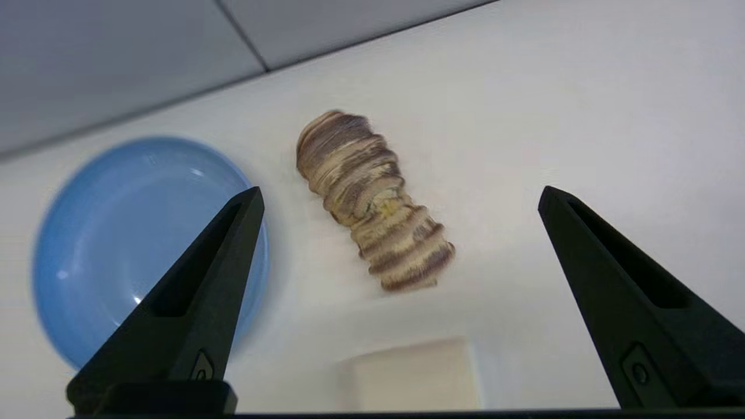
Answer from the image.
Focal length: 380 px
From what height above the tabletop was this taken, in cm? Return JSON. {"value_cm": 31.0}
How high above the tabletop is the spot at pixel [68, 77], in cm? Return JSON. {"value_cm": 7.0}
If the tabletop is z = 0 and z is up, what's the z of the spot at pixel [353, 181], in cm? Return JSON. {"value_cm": 4.4}
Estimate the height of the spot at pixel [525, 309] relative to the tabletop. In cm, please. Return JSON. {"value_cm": 0.0}
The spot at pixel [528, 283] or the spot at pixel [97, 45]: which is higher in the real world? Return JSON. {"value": "spot at pixel [97, 45]"}
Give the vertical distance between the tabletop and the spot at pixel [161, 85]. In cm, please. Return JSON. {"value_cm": 2.6}
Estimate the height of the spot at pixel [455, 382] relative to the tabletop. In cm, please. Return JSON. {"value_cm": 2.8}
